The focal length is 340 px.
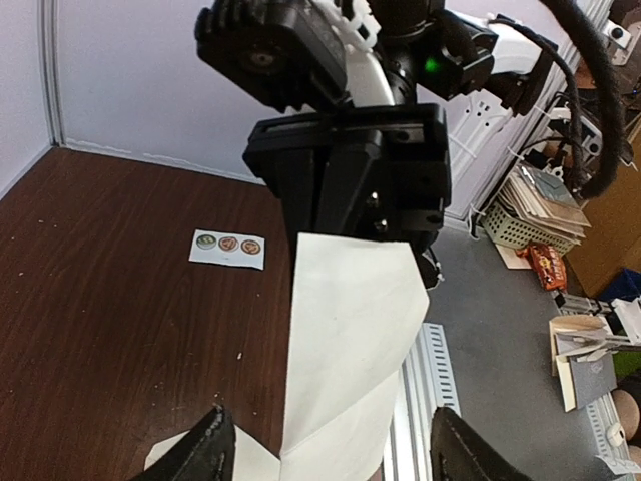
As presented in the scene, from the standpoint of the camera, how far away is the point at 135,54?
0.498 metres

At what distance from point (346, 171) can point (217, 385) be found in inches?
12.97

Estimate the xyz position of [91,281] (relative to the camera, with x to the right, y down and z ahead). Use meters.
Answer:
(-0.336, 0.043, 0.395)

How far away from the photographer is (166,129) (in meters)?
0.614

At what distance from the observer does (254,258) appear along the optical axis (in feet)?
1.691

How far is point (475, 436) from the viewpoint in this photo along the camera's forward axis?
0.071 meters

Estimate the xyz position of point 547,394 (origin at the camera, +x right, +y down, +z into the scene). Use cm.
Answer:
(39.2, 25.8, 48.3)

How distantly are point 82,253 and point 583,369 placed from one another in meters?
0.908

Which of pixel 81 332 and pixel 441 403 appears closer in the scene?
pixel 81 332

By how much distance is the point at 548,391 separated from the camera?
489mm

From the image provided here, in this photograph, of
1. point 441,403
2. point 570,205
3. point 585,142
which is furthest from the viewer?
point 570,205

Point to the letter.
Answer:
(351, 342)

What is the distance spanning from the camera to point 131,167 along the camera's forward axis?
577 millimetres

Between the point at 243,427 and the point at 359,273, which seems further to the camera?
the point at 243,427

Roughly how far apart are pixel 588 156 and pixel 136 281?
97.8cm

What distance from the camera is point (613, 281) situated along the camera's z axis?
1.860 m

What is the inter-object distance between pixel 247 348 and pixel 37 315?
0.300m

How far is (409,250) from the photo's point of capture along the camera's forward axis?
173 mm
